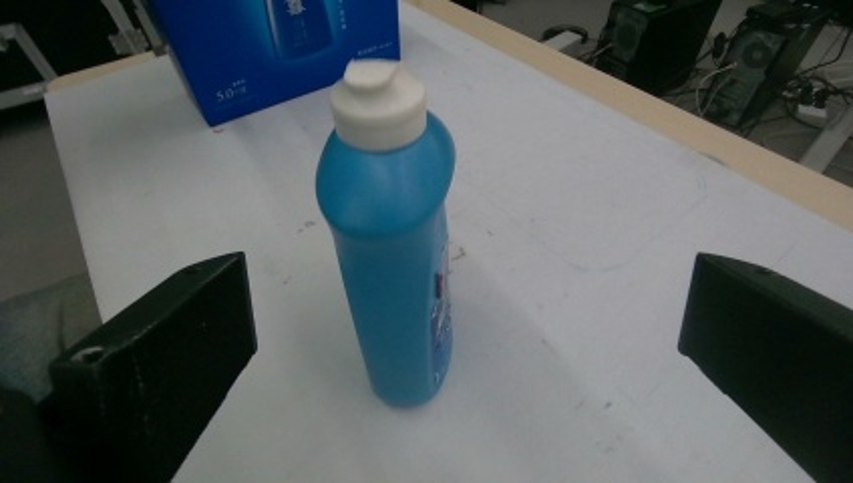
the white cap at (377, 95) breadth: 3.0 centimetres
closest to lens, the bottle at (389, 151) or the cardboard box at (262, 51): The bottle
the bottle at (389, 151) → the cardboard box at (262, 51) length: 38.2 centimetres
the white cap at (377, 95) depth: 13.4 centimetres
